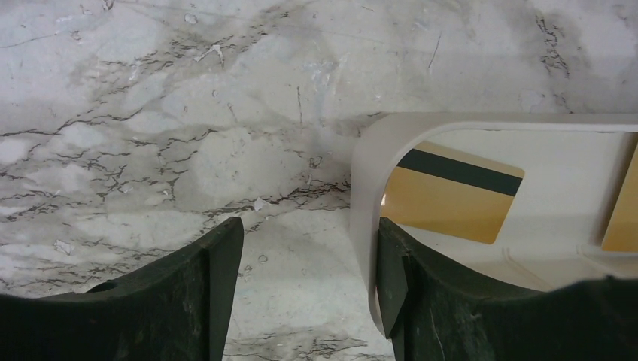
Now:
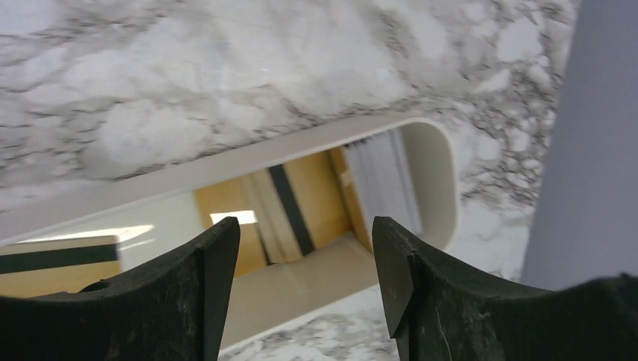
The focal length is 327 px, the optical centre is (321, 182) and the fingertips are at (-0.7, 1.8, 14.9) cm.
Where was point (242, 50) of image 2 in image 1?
[353, 71]
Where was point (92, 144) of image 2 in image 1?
[184, 175]
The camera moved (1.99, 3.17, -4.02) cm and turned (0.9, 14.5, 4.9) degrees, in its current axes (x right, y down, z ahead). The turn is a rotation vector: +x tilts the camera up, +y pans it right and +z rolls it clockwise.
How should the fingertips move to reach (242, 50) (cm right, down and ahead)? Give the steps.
Same point in image 1: (353, 71)
Lens distortion: small
Without the rotation = (353, 71) rotated by (-0.9, -14.5, -4.9) degrees = (260, 77)
Disparity in y = 77 − 50 = 27 px
Pixels from centre = 77 − 182 = -105 px
Depth = (focal length × move down − pixels from centre × move ahead) / disparity = (327 × 3.17 − (-105) × (-4.02)) / 27 = (1036.59 − 422.1) / 27 = 614.49 / 27 = 22.8 cm
Right of the camera = (x − centre x) × depth / focal length = (242 − 321) × 22.8 / 327 = -5.5 cm
Down from the camera = (y − centre y) × depth / focal length = (50 − 182) × 22.8 / 327 = -9.2 cm
From the fingertips = (right, down, depth) − fingertips = (-5.5, -9.2, 22.8) − (-0.7, 1.8, 14.9) = (-4.8, -11.0, 7.9) cm
Between the fingers? no
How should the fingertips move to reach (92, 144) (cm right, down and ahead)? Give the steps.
Same point in image 1: (184, 175)
Lens distortion: small
Without the rotation = (184, 175) rotated by (-0.9, -14.5, -4.9) degrees = (73, 197)
Disparity in y = 197 − 144 = 53 px
Pixels from centre = 197 − 182 = 15 px
Depth = (focal length × move down − pixels from centre × move ahead) / disparity = (327 × 3.17 − 15 × (-4.02)) / 53 = (1036.59 − (-60.3)) / 53 = 1096.89 / 53 = 20.7 cm
Right of the camera ≈ -14.7 cm
Down from the camera ≈ -2.5 cm
From the fingertips = (right, down, depth) − fingertips = (-14.7, -2.5, 20.7) − (-0.7, 1.8, 14.9) = (-14.0, -4.3, 5.8) cm
Between the fingers? no
